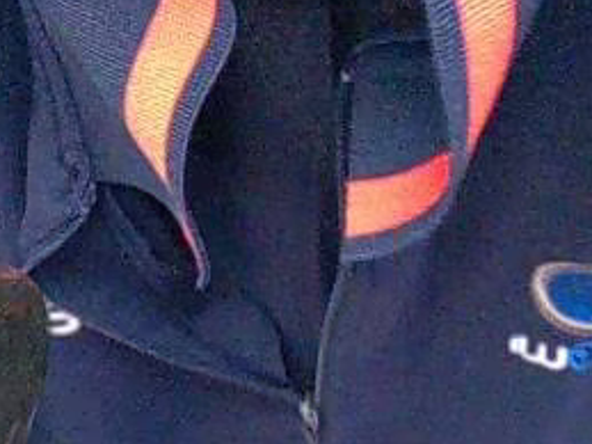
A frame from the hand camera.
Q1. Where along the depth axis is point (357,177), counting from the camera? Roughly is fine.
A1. Maybe 20 cm.

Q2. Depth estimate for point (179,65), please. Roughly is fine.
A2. Looks like 18 cm.

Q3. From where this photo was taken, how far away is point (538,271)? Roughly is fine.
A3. Approximately 23 cm.

